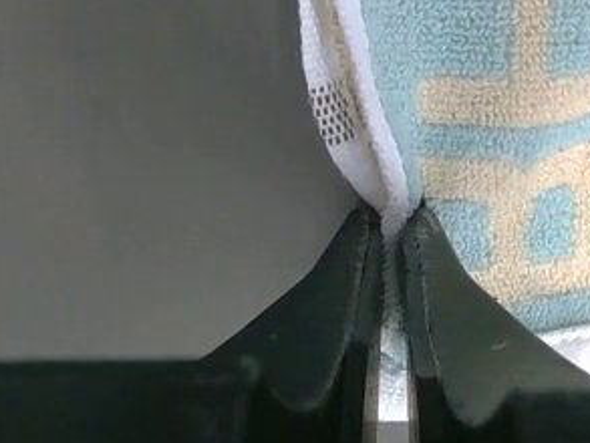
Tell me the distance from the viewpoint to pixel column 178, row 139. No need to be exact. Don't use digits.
Fourteen centimetres
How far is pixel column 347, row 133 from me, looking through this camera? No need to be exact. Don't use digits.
Fourteen centimetres
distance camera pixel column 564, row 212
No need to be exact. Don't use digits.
Fifteen centimetres
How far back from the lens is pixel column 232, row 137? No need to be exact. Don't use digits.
Fourteen centimetres
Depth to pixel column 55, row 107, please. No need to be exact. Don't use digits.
Fourteen centimetres
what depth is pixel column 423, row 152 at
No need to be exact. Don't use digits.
Fourteen centimetres
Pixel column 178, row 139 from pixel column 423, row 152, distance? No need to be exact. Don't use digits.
Four centimetres
